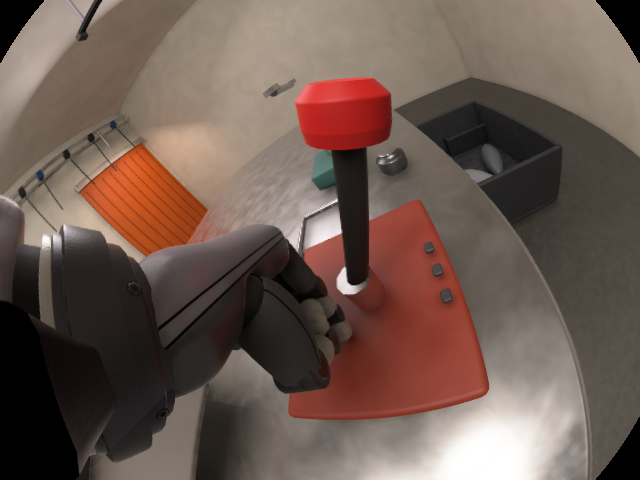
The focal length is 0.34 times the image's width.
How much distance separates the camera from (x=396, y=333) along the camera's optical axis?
5.43 inches

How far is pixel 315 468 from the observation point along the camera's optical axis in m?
0.131

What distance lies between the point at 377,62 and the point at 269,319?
12.223 feet

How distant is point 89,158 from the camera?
209.9 centimetres

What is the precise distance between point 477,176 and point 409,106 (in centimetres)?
243.0

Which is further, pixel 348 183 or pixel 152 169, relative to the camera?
pixel 152 169

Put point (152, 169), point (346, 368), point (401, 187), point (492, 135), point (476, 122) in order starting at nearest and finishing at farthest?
point (346, 368) → point (401, 187) → point (492, 135) → point (476, 122) → point (152, 169)

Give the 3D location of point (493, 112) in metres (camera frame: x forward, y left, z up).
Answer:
(1.019, -1.218, 0.895)

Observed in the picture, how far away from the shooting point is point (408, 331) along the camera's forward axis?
134mm

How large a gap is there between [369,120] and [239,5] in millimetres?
4066

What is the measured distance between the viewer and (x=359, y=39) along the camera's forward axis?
2.241 metres

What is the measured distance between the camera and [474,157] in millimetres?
1337

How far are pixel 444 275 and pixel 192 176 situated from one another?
4.914 metres

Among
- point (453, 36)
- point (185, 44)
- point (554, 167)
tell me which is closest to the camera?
point (554, 167)

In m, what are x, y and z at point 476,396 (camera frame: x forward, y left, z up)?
(0.080, -0.089, -0.089)

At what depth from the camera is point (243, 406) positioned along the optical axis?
8.89 inches

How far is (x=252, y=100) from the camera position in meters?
2.974

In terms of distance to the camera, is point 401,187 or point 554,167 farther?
point 554,167

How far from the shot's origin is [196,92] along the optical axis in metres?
2.772

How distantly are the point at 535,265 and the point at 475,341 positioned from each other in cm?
12.4

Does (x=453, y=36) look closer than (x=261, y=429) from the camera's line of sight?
No

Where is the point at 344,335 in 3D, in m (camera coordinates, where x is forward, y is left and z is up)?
(0.148, -0.018, -0.069)

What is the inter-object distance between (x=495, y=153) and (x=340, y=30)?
9.293ft
